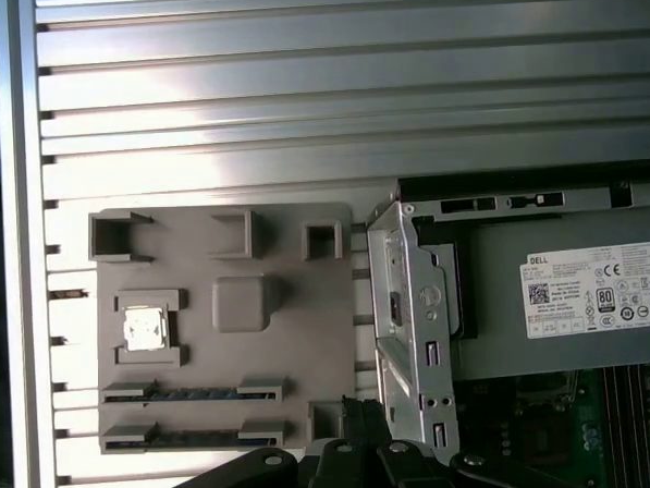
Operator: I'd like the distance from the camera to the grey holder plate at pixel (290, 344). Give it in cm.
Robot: 36.6cm
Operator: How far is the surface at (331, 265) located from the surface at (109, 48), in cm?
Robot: 27.7cm
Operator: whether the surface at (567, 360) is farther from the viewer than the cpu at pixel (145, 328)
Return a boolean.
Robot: false
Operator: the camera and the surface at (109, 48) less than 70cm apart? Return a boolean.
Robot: true
